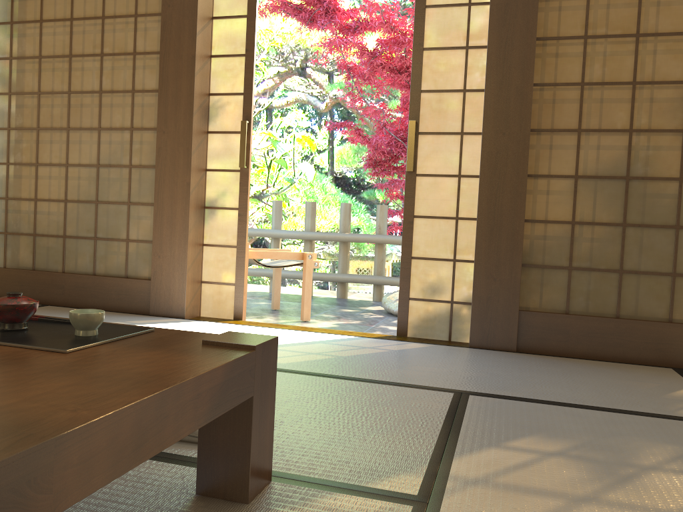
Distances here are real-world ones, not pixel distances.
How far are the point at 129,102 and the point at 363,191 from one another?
612cm

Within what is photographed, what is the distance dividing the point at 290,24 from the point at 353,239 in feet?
16.8

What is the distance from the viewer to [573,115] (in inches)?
127

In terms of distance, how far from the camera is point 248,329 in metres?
3.52

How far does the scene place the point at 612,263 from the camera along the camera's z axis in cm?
318

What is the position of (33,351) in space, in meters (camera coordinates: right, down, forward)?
(-0.60, 0.19, 1.16)

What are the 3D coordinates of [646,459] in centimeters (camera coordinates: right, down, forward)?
(87, 58, 169)

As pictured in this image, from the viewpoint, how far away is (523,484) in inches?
58.0

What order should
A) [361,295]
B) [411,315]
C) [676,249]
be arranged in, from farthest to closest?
1. [361,295]
2. [411,315]
3. [676,249]

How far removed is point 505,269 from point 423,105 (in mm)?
1095

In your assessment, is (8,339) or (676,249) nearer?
(8,339)

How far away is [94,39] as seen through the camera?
4.03 metres

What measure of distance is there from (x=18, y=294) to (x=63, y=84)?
329 cm

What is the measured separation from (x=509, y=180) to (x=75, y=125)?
9.60ft

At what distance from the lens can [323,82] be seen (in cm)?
976

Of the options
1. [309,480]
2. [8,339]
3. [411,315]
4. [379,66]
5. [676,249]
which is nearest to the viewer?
[8,339]

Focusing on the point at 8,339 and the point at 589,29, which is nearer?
the point at 8,339

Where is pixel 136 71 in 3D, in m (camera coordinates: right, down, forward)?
(-1.37, -1.23, 3.95)

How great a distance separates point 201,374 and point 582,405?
169cm

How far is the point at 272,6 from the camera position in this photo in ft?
23.3

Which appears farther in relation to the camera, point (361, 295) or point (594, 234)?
point (361, 295)

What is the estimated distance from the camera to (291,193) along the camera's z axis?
9832mm

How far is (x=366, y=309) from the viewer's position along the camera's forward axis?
554 centimetres
